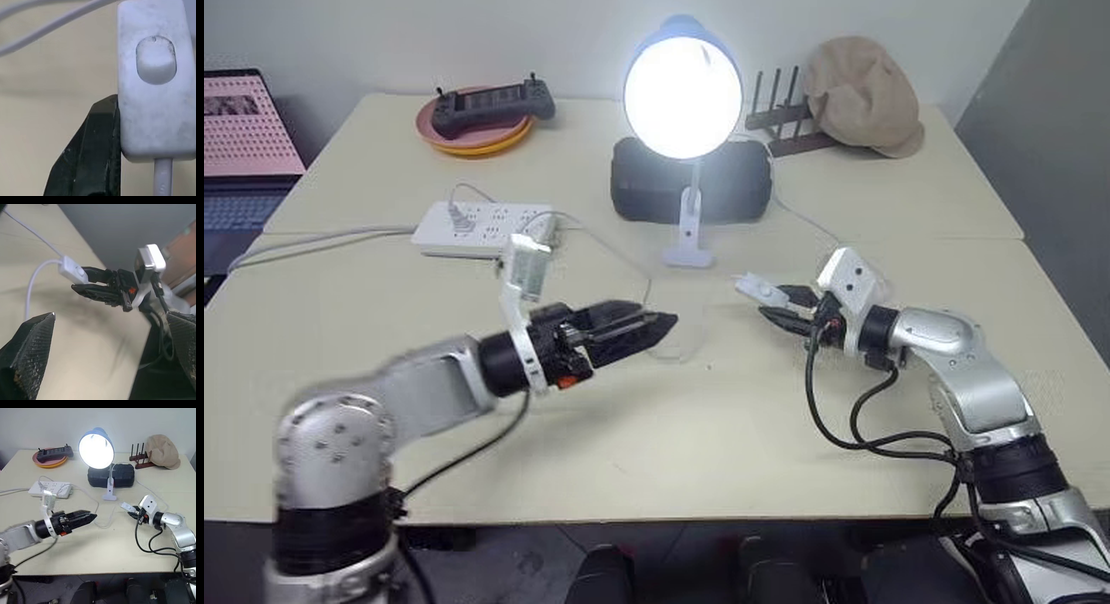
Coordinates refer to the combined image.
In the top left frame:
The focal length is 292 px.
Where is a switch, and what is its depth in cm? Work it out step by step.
Location: (159, 76)
Opposite edges: (136, 61), (176, 59)
Size in pixels = √((176 − 136)² + (61 − 59)²) = 40 px
Real size ≈ 1.2 cm
Distance = focal length × real size ÷ size in pixels = 292 × 1.2 ÷ 40 = 8.8 cm
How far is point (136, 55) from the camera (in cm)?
8.8
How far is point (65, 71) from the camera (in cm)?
19.7
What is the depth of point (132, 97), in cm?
8.3
